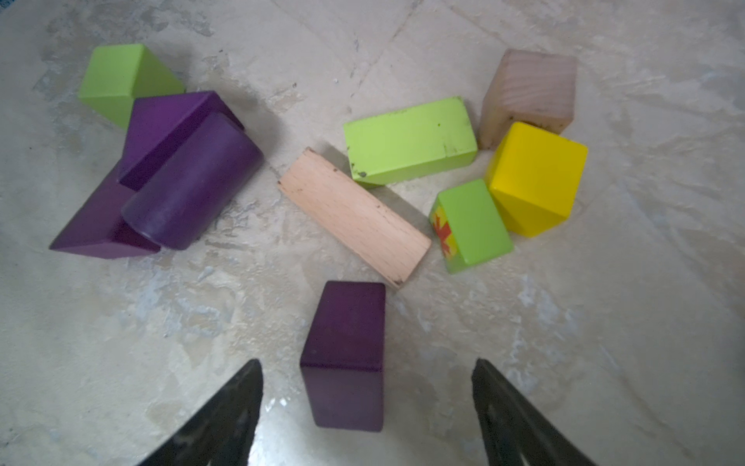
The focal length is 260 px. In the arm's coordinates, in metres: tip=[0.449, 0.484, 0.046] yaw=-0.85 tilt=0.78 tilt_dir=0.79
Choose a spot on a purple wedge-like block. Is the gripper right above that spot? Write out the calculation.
Purple wedge-like block: pixel (342, 352)
Going straight down, the gripper lands at: (369, 380)
Offset right in the image ≈ -0.011 m
Offset up in the image ≈ 0.009 m
Image right, in the arm's axes = (cos(yaw), sin(yaw)) = (cos(-0.85), sin(-0.85)) = (0.660, -0.751)
Image up, in the arm's axes = (-sin(yaw), cos(yaw)) = (0.751, 0.660)
Move = offset right × image right + offset up × image up = -0.011 × (0.660, -0.751) + 0.009 × (0.751, 0.660) = (-0.001, 0.014) m
New position = tip + move = (0.449, 0.484) + (-0.001, 0.014) = (0.448, 0.498) m
Distance to move = √((-0.001)² + 0.014²) = 0.014 m
Lined up (within 0.02 m)? 0.014 < 0.02, so yes
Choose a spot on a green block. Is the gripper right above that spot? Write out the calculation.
Green block: pixel (417, 141)
Going straight down, the gripper lands at: (369, 380)
Offset right in the image ≈ 0.022 m
Offset up in the image ≈ 0.095 m
Image right, in the arm's axes = (cos(yaw), sin(yaw)) = (cos(-0.85), sin(-0.85)) = (0.660, -0.751)
Image up, in the arm's axes = (-sin(yaw), cos(yaw)) = (0.751, 0.660)
Move = offset right × image right + offset up × image up = 0.022 × (0.660, -0.751) + 0.095 × (0.751, 0.660) = (0.086, 0.046) m
New position = tip + move = (0.449, 0.484) + (0.086, 0.046) = (0.535, 0.530) m
Distance to move = √(0.086² + 0.046²) = 0.098 m
Lined up (within 0.02 m)? 0.098 ≥ 0.02, so no
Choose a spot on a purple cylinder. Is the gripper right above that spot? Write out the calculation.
Purple cylinder: pixel (179, 201)
Going straight down, the gripper lands at: (369, 380)
Offset right in the image ≈ -0.085 m
Offset up in the image ≈ 0.065 m
Image right, in the arm's axes = (cos(yaw), sin(yaw)) = (cos(-0.85), sin(-0.85)) = (0.660, -0.751)
Image up, in the arm's axes = (-sin(yaw), cos(yaw)) = (0.751, 0.660)
Move = offset right × image right + offset up × image up = -0.085 × (0.660, -0.751) + 0.065 × (0.751, 0.660) = (-0.007, 0.107) m
New position = tip + move = (0.449, 0.484) + (-0.007, 0.107) = (0.442, 0.591) m
Distance to move = √((-0.007)² + 0.107²) = 0.107 m
Lined up (within 0.02 m)? 0.107 ≥ 0.02, so no
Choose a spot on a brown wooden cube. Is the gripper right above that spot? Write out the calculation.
Brown wooden cube: pixel (531, 91)
Going straight down, the gripper lands at: (369, 380)
Offset right in the image ≈ 0.068 m
Offset up in the image ≈ 0.105 m
Image right, in the arm's axes = (cos(yaw), sin(yaw)) = (cos(-0.85), sin(-0.85)) = (0.660, -0.751)
Image up, in the arm's axes = (-sin(yaw), cos(yaw)) = (0.751, 0.660)
Move = offset right × image right + offset up × image up = 0.068 × (0.660, -0.751) + 0.105 × (0.751, 0.660) = (0.124, 0.018) m
New position = tip + move = (0.449, 0.484) + (0.124, 0.018) = (0.573, 0.502) m
Distance to move = √(0.124² + 0.018²) = 0.125 m
Lined up (within 0.02 m)? 0.125 ≥ 0.02, so no
